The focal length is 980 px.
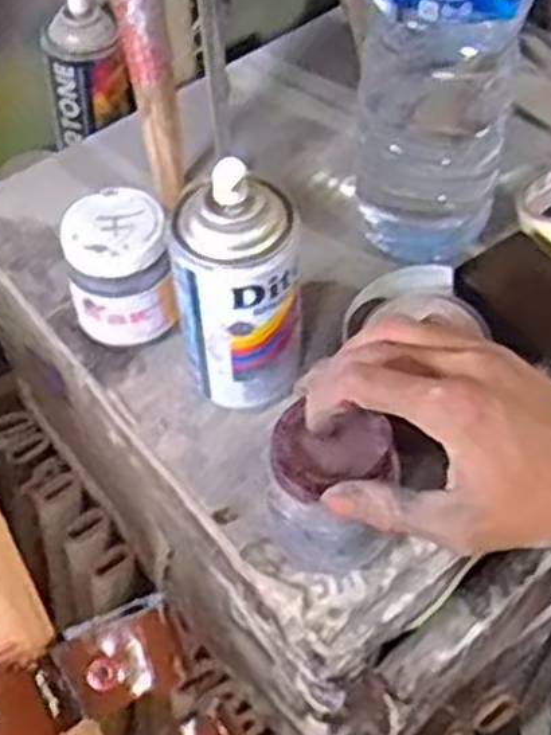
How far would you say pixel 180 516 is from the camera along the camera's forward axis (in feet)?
1.850

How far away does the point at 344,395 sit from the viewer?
40.7 centimetres

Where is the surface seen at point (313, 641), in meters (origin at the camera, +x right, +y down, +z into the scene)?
(0.018, 0.133, 0.484)

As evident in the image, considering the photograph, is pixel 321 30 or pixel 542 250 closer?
pixel 542 250

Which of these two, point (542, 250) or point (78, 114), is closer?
point (542, 250)

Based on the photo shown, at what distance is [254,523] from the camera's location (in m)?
0.515

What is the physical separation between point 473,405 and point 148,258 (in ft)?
0.682

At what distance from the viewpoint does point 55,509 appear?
2.661 feet

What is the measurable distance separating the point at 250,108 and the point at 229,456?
0.299 metres

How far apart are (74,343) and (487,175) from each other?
0.273 m

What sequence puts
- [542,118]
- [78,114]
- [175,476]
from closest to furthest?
[175,476] < [542,118] < [78,114]

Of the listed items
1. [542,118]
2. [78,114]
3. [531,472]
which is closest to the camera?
[531,472]

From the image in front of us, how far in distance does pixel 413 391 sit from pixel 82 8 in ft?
1.618

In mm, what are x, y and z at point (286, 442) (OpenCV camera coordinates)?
(5, 34, 452)

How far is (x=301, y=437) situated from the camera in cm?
45.4

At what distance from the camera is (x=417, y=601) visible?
1.665 feet

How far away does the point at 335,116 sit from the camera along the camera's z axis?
0.704m

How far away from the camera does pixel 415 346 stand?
436 millimetres

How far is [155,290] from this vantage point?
54.7cm

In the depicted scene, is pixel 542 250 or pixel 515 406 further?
pixel 542 250

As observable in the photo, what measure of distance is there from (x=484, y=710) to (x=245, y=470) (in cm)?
34.9

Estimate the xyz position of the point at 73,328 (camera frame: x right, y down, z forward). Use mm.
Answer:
(-124, -24, 592)

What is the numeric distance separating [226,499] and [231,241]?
0.485 feet
